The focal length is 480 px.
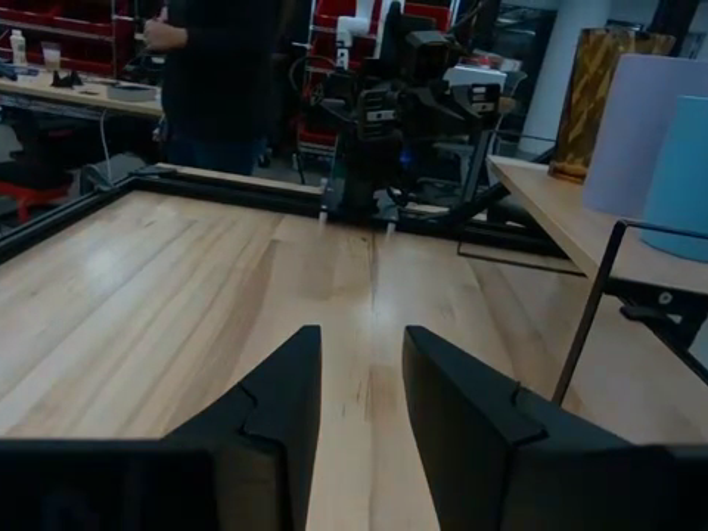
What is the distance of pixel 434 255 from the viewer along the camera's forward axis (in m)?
0.692

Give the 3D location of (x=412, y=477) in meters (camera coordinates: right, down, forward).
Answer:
(0.038, 0.140, 0.317)

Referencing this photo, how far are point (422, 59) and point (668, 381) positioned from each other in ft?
1.412

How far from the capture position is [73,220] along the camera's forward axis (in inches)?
23.57

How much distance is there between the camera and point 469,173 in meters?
2.317

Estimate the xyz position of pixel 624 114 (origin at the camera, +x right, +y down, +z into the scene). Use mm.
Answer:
(234, -131, 427)

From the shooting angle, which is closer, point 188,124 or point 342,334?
point 342,334

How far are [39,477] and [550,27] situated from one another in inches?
177.91

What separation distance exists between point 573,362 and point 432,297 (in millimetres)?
263

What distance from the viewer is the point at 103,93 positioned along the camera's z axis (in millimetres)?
1803

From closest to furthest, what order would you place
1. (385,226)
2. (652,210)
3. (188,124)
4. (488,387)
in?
(488,387), (652,210), (385,226), (188,124)

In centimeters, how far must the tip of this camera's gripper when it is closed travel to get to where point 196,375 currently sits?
29.8

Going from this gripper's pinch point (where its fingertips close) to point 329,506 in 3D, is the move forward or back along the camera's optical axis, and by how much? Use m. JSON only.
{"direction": "forward", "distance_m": 0.175}

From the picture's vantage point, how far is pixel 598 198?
0.457 m

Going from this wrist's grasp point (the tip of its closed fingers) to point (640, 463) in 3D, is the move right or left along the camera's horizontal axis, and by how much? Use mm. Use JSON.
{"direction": "right", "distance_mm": 21}

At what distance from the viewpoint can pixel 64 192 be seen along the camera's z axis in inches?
80.63

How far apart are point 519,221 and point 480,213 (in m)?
0.072

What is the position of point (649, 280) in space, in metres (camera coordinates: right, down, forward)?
(0.177, 0.009, 0.295)

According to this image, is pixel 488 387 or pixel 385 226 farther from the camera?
pixel 385 226

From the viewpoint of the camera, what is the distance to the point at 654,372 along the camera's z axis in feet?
1.607

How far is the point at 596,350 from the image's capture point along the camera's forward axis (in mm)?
515

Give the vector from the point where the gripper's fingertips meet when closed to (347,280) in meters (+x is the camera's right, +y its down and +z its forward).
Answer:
(-0.013, -0.002, 0.460)

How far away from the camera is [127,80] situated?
210.4 cm

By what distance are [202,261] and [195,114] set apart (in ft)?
2.822

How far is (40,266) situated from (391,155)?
0.475 meters

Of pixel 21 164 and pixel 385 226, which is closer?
pixel 385 226

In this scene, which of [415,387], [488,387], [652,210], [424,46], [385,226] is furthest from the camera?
[385,226]
